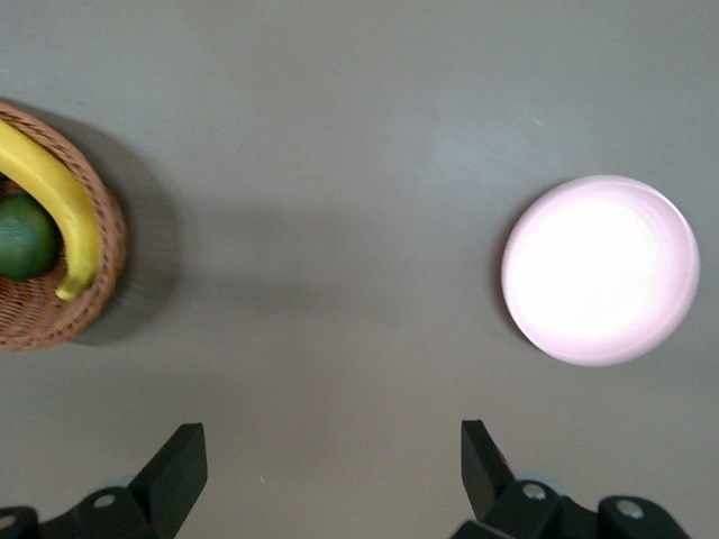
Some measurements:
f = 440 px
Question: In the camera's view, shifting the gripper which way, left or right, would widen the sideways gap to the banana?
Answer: right

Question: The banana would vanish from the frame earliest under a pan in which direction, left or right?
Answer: right

